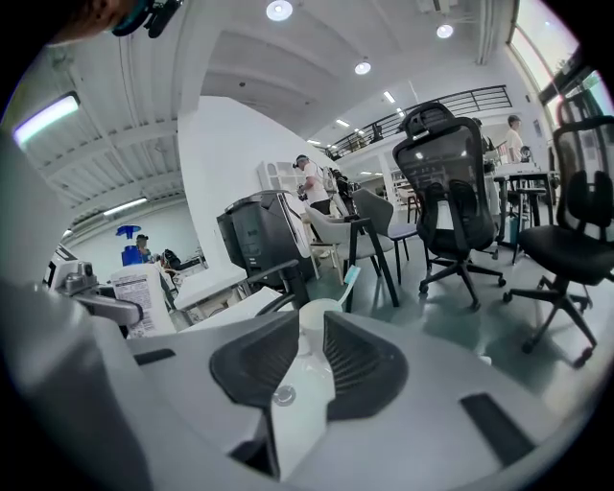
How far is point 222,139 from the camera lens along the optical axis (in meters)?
2.029

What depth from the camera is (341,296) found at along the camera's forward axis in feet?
3.760

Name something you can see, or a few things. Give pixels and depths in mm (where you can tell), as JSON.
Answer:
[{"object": "pale cup", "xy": [321, 310]}, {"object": "round drain", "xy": [283, 393]}, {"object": "toothbrush", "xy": [350, 279], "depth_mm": 230}]

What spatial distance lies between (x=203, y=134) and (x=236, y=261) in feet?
7.469

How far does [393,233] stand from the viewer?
1.031 meters

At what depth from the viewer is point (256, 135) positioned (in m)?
2.501

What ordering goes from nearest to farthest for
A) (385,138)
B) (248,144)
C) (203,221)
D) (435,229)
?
1. (435,229)
2. (203,221)
3. (248,144)
4. (385,138)

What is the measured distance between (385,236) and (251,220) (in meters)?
1.136

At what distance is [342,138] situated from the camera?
18.174 feet

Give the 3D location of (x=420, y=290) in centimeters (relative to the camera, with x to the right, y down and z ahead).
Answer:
(78.6, 35.2, 87.5)

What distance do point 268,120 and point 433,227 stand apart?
3.801m

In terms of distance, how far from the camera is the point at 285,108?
14.667ft

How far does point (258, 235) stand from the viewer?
1292 millimetres

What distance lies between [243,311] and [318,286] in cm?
102.1

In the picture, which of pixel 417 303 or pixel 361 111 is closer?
pixel 417 303

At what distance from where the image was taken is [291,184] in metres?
2.829

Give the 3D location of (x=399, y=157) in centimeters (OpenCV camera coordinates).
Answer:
(52.7, -50.5, 72.1)

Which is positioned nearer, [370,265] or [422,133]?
[422,133]
